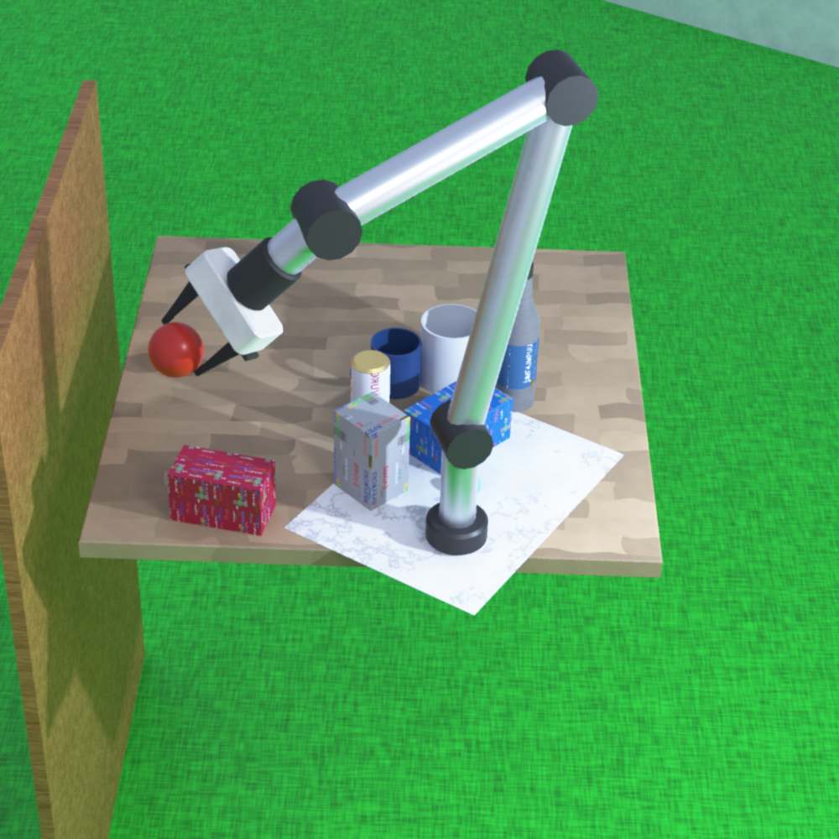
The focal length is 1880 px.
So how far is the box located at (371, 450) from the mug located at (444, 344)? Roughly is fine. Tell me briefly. Best guess: 0.3 metres.
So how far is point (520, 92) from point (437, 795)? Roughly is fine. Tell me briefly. Best guess: 1.6 metres.
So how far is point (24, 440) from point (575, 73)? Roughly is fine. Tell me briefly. Best guess: 0.9 metres.
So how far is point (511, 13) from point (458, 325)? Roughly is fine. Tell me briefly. Best guess: 3.4 metres.
